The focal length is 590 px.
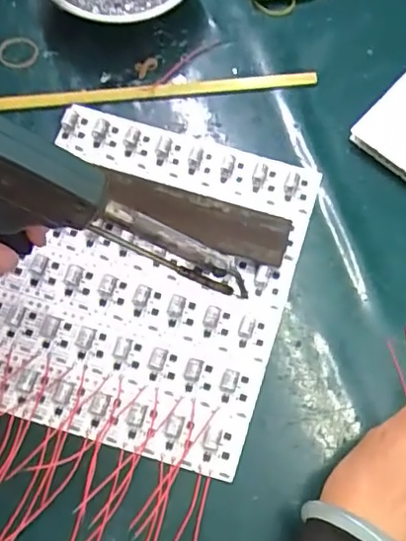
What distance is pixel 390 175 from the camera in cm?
44.7

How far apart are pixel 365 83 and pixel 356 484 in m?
0.317

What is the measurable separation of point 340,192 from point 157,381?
7.84 inches

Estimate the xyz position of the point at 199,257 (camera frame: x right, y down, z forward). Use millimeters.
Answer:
(-2, -7, 349)

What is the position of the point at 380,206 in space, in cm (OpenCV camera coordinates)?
(13.5, -4.8, 44.3)

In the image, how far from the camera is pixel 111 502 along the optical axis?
1.190 ft

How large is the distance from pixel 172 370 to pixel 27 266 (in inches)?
5.12

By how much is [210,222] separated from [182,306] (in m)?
0.065

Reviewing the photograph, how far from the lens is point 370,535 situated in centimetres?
29.7

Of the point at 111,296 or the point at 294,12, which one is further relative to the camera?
the point at 294,12

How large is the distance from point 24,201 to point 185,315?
5.80 inches

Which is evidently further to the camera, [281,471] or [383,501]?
[281,471]

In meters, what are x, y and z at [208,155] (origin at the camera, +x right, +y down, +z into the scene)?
(0.005, -0.089, 0.471)

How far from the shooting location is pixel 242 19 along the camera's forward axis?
1.770 feet

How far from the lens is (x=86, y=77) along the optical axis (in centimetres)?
51.2

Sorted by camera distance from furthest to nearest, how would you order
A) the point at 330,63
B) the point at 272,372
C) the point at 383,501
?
the point at 330,63 → the point at 272,372 → the point at 383,501

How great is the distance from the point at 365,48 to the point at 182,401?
0.327m

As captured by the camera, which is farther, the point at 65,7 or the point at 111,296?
the point at 65,7

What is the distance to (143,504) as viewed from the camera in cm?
37.0

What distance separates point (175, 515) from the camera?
36.6 centimetres

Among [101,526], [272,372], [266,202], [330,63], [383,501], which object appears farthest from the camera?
[330,63]

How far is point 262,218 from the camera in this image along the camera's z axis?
0.422m

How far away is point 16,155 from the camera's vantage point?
30.0 cm
